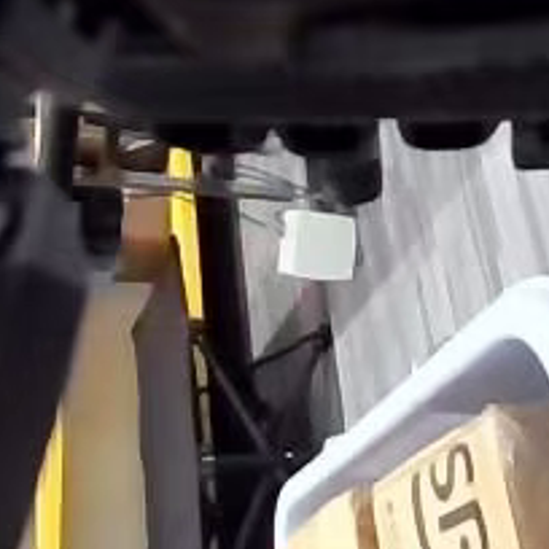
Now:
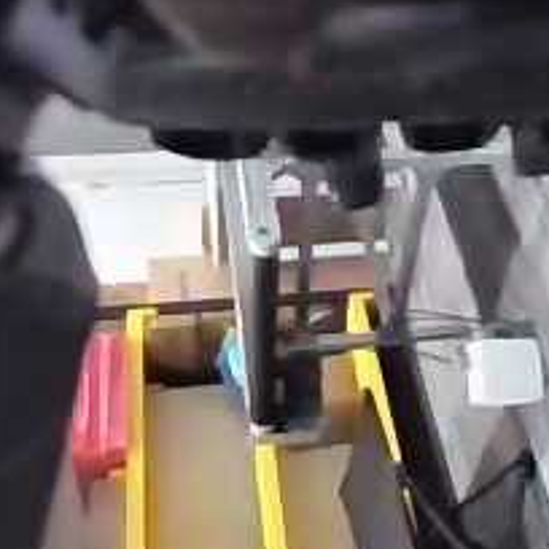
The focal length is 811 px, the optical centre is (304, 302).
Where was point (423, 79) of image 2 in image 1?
on the gripper
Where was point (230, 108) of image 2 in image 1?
on the gripper
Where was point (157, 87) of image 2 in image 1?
on the gripper
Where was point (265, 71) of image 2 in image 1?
on the gripper
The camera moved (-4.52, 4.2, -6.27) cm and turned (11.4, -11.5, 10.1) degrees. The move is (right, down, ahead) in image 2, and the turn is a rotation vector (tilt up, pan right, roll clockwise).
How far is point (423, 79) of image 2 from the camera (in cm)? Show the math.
Same point in image 1: it moves with the camera, so can't triangulate
Depth by eye ≈ 6.2 cm
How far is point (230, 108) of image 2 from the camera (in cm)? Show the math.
Same point in image 1: it moves with the camera, so can't triangulate
Depth by eye ≈ 6.3 cm
